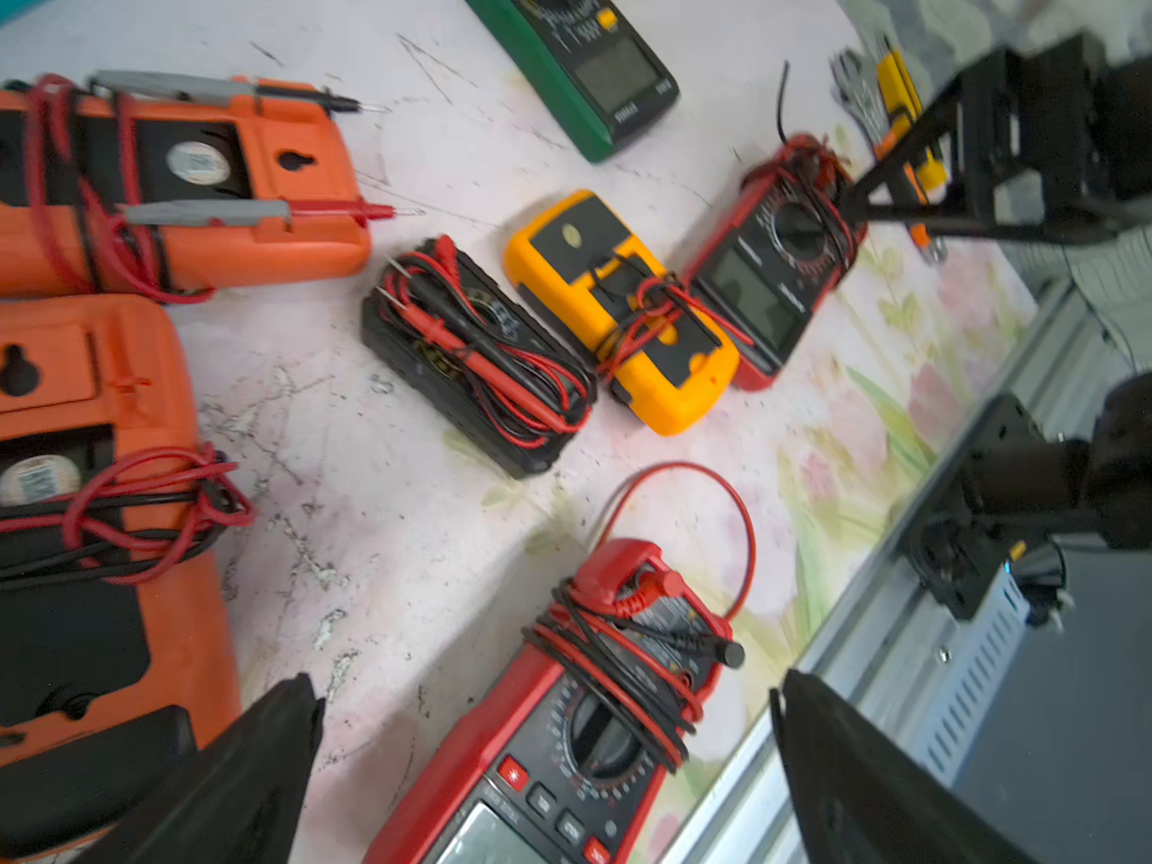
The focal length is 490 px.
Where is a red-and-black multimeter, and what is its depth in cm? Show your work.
Position in the image: (779, 254)
Edge pixels: (721, 225), (824, 295)
Apparent size = √((824 - 721)² + (295 - 225)²) = 125 px
Real size ≈ 8.5 cm
Distance = focal length × real size / apparent size = 490 × 8.5 / 125 = 33.3 cm
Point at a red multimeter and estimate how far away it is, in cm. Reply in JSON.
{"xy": [530, 797], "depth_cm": 18.8}
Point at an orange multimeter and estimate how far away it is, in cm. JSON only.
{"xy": [81, 675], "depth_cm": 16.1}
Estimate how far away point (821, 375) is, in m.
0.365
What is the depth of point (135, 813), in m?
0.064
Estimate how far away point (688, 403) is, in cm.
26.1
